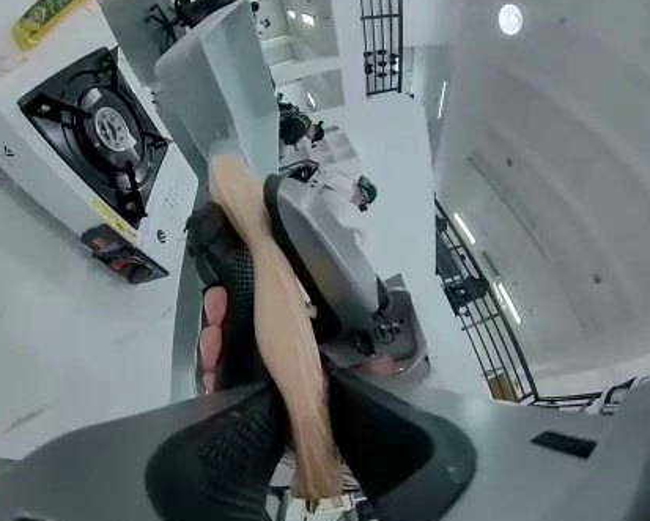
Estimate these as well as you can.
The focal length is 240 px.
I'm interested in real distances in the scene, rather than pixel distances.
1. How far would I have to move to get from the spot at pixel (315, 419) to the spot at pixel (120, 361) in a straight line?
It comes to 350 mm.
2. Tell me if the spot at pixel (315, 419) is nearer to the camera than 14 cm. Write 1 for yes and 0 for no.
1
